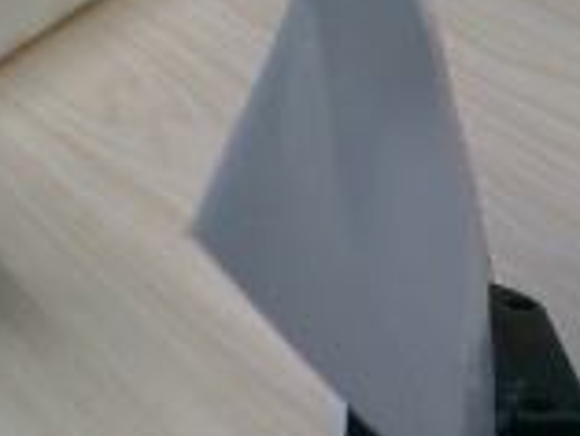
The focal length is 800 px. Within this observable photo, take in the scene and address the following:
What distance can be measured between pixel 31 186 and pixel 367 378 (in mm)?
311

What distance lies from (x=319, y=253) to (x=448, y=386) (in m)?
0.020

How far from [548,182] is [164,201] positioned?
15.2 cm

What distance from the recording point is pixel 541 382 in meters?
0.081

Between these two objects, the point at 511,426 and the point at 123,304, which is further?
the point at 123,304

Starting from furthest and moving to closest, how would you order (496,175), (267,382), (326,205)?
(496,175) > (267,382) > (326,205)

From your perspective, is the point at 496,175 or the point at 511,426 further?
the point at 496,175

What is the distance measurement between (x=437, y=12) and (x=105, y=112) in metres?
0.155

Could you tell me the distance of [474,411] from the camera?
0.253 feet

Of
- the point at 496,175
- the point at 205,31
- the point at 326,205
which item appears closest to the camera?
the point at 326,205

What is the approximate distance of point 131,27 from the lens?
0.406 meters

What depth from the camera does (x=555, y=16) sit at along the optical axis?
347 mm

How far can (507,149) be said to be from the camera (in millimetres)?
308

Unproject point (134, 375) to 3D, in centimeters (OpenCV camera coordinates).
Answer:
(-5.4, 5.6, 28.6)

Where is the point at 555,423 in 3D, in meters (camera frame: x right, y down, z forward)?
(0.026, 0.020, 0.073)

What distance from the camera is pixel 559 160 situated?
298 millimetres

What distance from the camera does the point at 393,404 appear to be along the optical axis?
69mm

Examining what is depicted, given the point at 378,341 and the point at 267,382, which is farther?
the point at 267,382

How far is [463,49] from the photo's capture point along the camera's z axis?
347 millimetres

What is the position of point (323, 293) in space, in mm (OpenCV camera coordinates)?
(3, 6, 66)

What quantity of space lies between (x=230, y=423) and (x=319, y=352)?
8.30 inches

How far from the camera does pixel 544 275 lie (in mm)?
271

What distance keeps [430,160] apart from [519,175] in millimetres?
232
